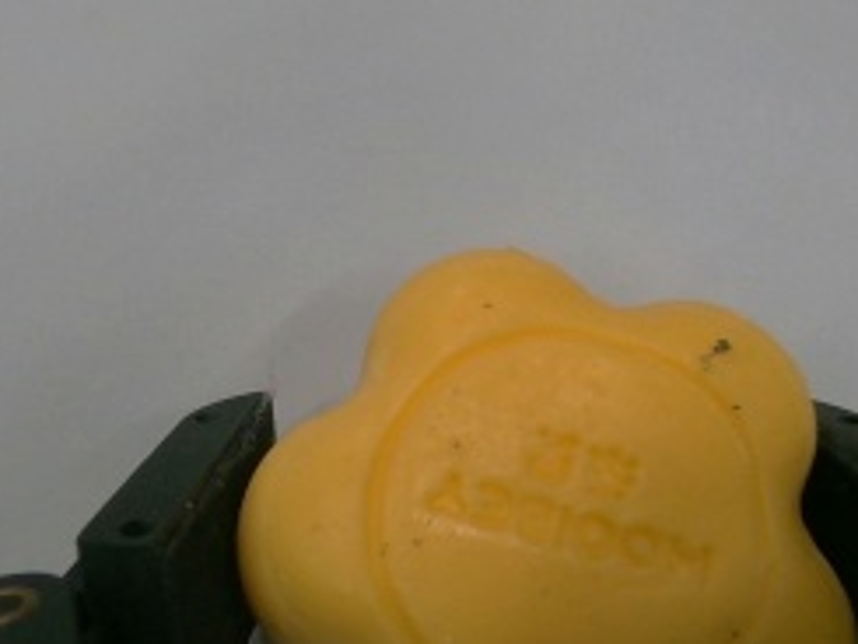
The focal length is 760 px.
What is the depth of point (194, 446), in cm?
8.0
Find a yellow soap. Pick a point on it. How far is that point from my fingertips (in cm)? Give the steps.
Where the fingertips would meet: pixel (502, 453), depth ≈ 11.4 cm
Yellow soap: pixel (534, 568), depth ≈ 6.7 cm
Ahead = object depth - fingertip depth = 6.7 - 11.4 = -4.7 cm
Right of the fingertips ≈ -0.1 cm
Down from the fingertips ≈ 0.7 cm
Straight-line distance = √(ahead² + right² + down²) = √((-4.7)² + (-0.1)² + 0.7²) = 4.8 cm
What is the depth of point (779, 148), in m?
0.128
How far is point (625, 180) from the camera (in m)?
0.125
